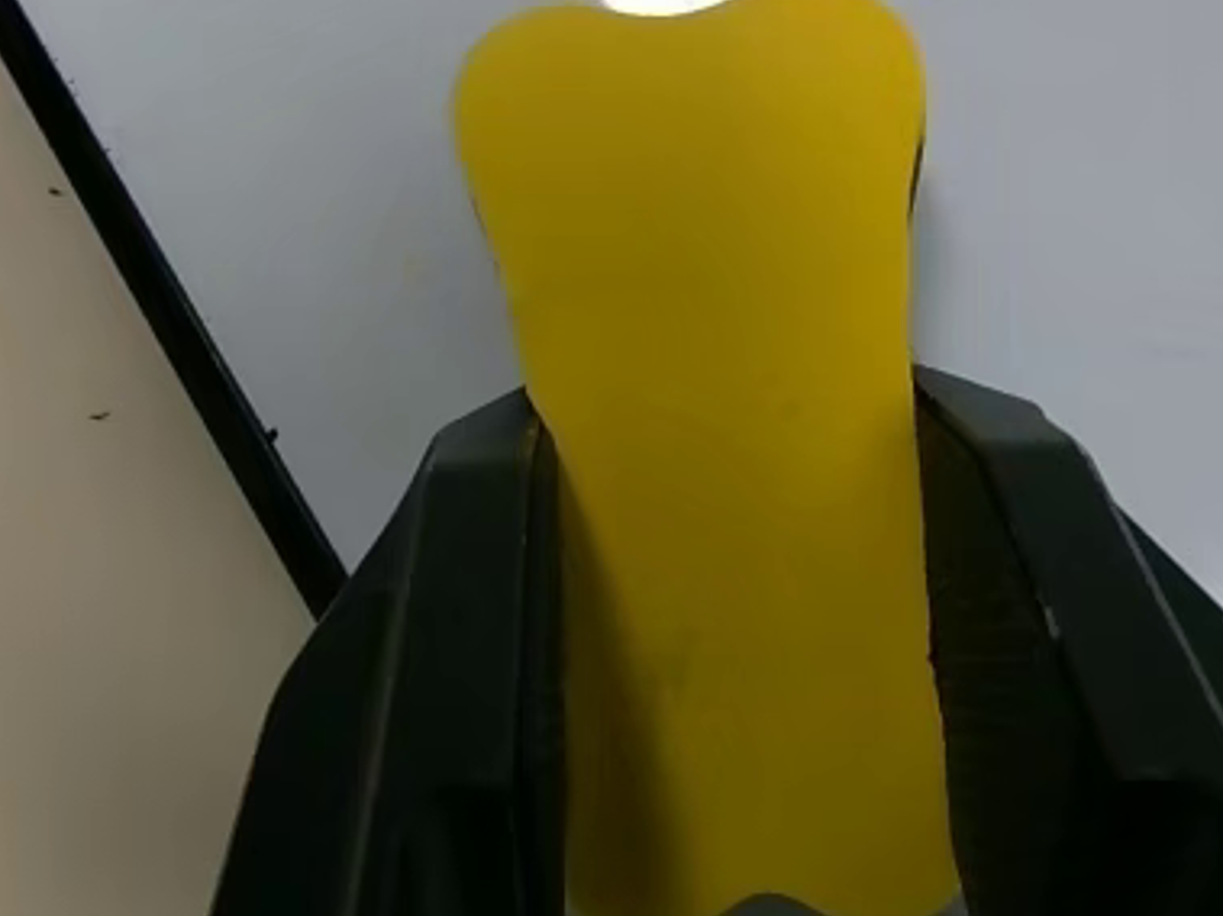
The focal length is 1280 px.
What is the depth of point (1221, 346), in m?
0.111
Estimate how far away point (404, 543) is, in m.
0.077
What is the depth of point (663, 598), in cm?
8.9
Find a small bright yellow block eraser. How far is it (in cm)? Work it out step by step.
Position in the image: (692, 179)
Opposite edges: (683, 17), (742, 899)
Size in pixels = sqrt((742 - 683)^2 + (899 - 17)^2) = 884 px
True size ≈ 6.4 cm
Depth = focal length * true size / size in pixels = 1280 * 6.4 / 884 = 9.3 cm
